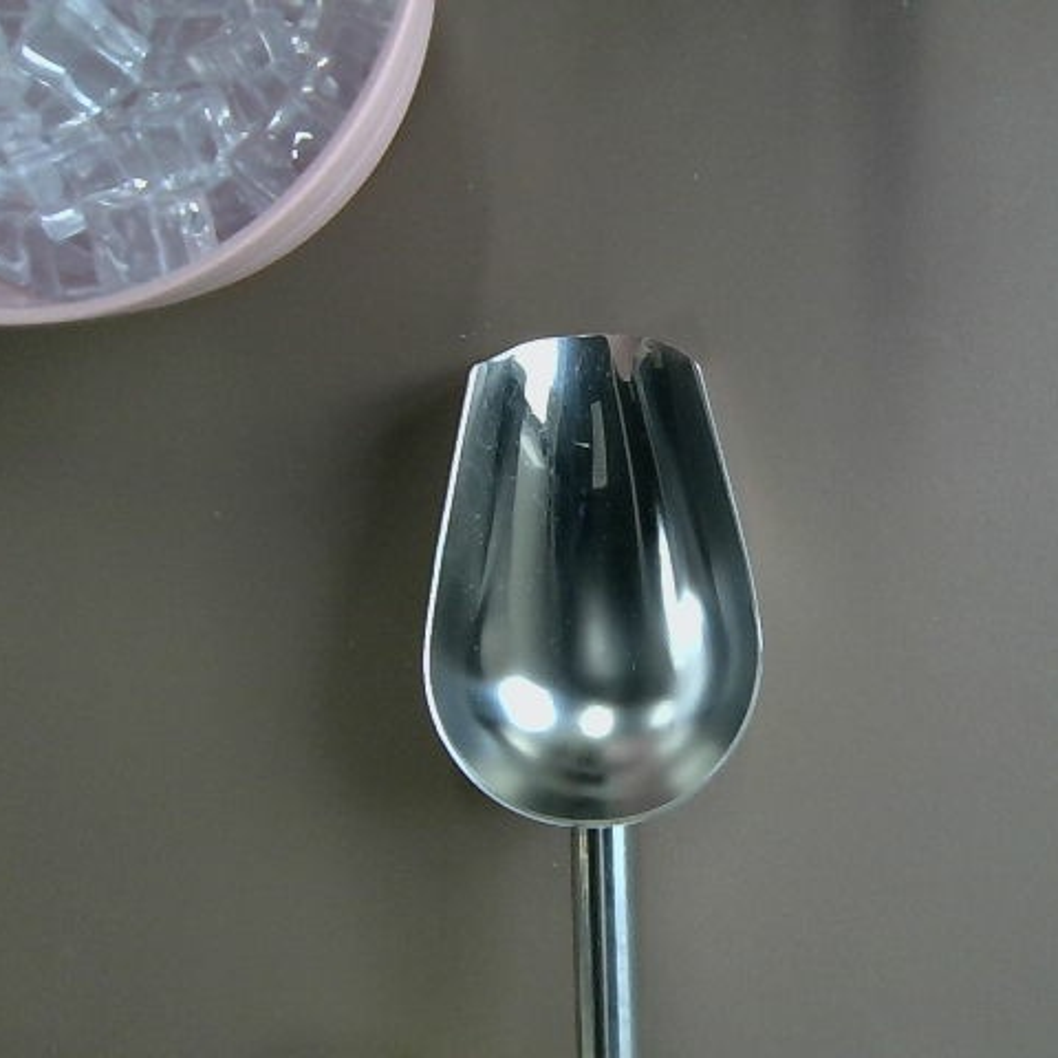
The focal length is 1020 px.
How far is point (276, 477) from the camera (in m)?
0.332
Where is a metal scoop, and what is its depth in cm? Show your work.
Position in the image: (594, 640)
Edges: (428, 696), (752, 696)
Span in the image = 752 - 428 = 324 px
Actual span ≈ 9.3 cm
Distance from the camera = focal length · actual span / span in the image = 1020 · 9.3 / 324 = 29.3 cm
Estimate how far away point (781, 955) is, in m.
0.339
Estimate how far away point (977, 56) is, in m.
0.317
